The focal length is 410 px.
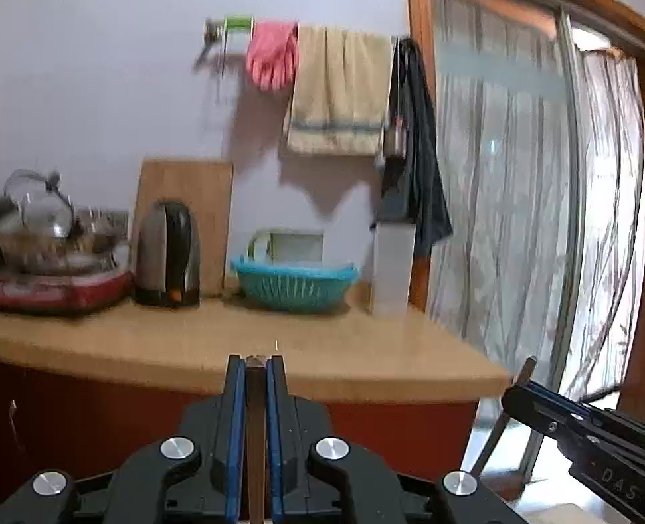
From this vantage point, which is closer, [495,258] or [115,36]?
[115,36]

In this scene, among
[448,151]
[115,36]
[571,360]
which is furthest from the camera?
[571,360]

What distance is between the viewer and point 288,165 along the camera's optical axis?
109.1cm

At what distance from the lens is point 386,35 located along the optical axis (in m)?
1.083

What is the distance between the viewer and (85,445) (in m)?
0.531

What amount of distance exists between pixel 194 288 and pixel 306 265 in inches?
9.67

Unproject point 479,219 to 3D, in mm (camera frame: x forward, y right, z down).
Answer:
(1404, 571, -152)

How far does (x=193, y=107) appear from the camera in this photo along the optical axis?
3.423ft

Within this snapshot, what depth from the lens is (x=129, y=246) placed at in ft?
3.125

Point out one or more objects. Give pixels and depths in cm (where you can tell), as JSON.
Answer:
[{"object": "glass sliding door", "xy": [536, 212]}, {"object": "wooden kitchen counter", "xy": [190, 337], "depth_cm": 64.7}, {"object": "kettle", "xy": [166, 255], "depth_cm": 79.2}, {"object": "teal basket", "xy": [292, 281], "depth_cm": 84.1}]

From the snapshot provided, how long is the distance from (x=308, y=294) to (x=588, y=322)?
139.7 centimetres

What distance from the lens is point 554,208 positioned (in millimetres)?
1431

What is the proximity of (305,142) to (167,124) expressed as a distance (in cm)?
39.2

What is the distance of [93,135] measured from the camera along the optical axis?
3.315 feet

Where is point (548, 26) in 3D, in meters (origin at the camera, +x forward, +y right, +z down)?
(1.354, 1.019, -0.990)

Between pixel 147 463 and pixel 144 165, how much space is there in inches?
43.36

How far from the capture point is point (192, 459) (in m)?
0.071

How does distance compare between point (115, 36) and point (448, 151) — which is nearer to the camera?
point (115, 36)
